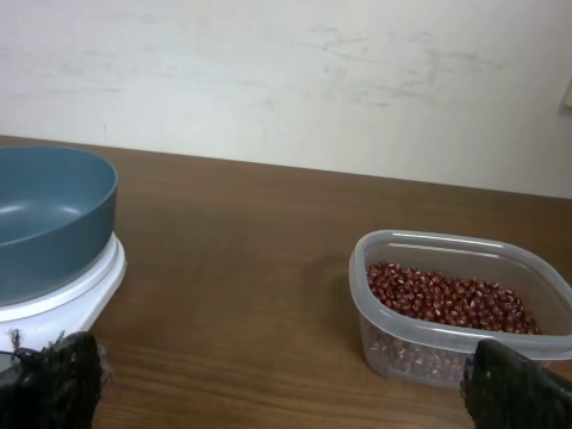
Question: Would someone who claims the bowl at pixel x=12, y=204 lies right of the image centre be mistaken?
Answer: Yes

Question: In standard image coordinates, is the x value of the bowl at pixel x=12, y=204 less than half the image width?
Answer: Yes

